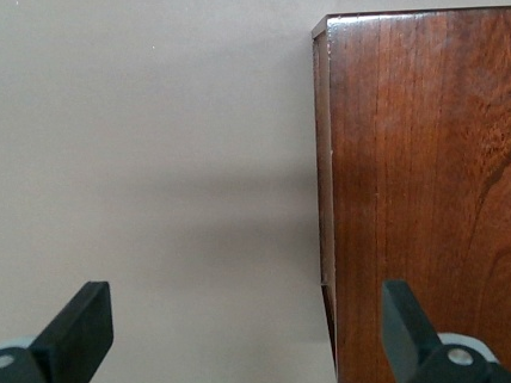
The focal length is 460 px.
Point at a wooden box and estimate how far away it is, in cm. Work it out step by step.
Location: (475, 183)
Opposite edges: (476, 9), (487, 343)
Apparent span = √((487 − 476)² + (343 − 9)²) = 334 px
Physical span ≈ 29.1 cm
Depth = focal length × physical span ÷ apparent span = 460 × 29.1 ÷ 334 = 40.1 cm
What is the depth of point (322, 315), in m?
0.629
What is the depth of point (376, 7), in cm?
57.0
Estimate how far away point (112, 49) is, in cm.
58.8
